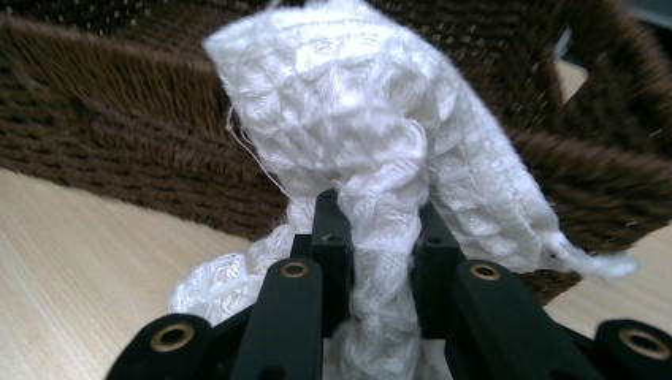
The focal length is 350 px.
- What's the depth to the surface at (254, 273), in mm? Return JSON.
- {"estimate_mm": 99}
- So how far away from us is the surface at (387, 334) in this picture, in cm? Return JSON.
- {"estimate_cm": 7.6}
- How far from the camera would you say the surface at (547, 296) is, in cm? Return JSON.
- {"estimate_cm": 16.0}
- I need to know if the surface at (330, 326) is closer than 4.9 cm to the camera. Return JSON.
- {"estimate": false}
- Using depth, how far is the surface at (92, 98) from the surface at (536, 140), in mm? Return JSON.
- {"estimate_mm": 160}
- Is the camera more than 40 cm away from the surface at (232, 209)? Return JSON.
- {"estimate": false}
